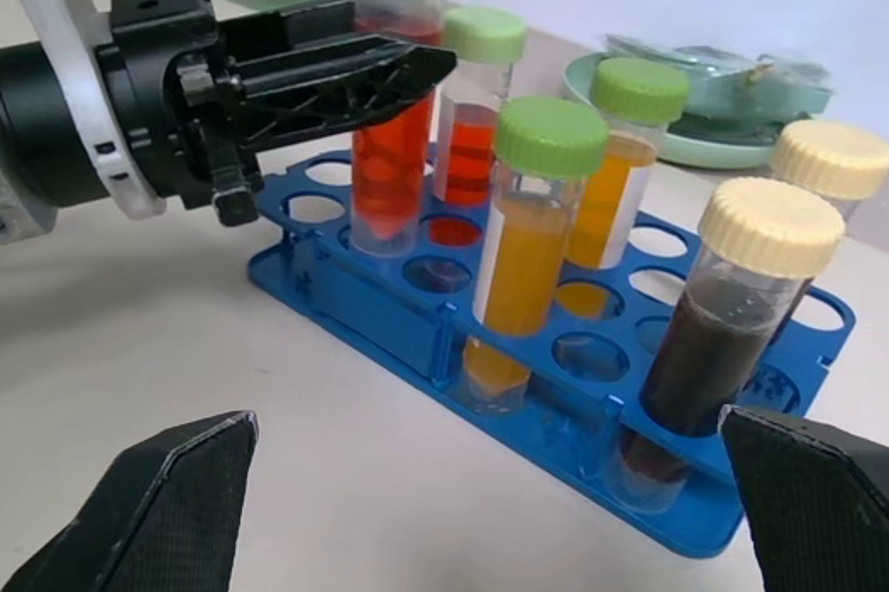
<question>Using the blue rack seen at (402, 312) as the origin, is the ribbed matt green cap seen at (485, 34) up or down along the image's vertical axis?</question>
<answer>up</answer>
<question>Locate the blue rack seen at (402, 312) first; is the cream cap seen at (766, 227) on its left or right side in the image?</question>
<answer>right</answer>
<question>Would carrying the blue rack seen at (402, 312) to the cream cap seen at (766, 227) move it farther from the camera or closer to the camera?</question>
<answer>closer</answer>
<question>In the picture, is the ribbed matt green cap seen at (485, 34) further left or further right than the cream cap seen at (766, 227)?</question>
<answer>left</answer>
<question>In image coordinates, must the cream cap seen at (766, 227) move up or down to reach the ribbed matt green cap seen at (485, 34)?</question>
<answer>up</answer>
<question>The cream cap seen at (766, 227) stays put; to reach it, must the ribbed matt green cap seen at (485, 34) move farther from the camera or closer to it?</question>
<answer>closer</answer>
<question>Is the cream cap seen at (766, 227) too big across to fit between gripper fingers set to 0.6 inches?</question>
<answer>Yes.</answer>
